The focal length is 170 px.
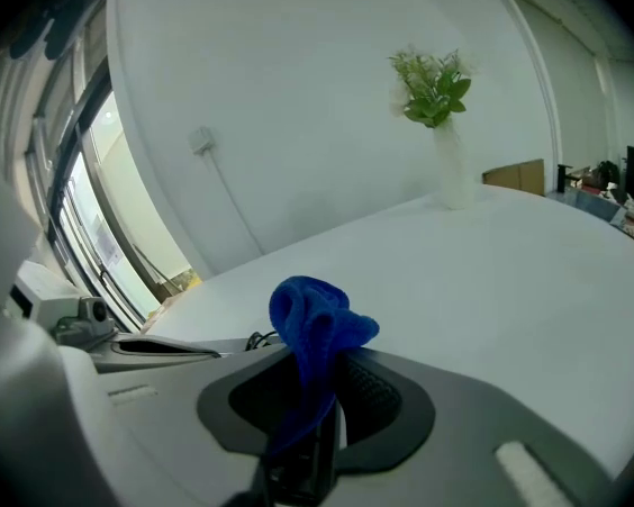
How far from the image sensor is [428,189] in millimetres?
599

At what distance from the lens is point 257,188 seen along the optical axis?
23.88 inches

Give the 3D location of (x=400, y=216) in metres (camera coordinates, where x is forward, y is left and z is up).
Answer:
(0.390, -0.206, 0.093)

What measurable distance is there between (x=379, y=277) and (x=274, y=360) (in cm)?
19.1

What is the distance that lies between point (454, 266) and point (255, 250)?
68.6cm

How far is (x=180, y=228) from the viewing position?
2.144 feet

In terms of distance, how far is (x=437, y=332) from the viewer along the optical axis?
12.5cm

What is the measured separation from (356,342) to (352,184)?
607mm

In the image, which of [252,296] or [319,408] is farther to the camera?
[252,296]

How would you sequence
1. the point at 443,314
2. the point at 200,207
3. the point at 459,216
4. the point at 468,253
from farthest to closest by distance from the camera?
the point at 200,207 → the point at 459,216 → the point at 468,253 → the point at 443,314

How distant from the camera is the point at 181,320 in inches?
15.07

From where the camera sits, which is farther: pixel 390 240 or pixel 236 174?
pixel 236 174

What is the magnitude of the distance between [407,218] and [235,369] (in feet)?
1.341

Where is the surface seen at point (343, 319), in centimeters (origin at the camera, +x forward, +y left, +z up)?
(9.2, -1.5, -3.8)

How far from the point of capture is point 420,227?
301 mm

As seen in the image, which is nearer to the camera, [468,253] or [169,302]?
[468,253]

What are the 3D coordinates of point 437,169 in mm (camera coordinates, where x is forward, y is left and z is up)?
(560, -483, 344)

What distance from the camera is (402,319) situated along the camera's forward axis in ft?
0.509

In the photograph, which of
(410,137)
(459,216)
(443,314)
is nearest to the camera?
(443,314)

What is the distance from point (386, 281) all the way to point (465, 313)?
0.346ft

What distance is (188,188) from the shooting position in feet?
1.944

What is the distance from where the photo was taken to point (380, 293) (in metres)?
0.201

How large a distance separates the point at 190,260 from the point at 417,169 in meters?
1.071
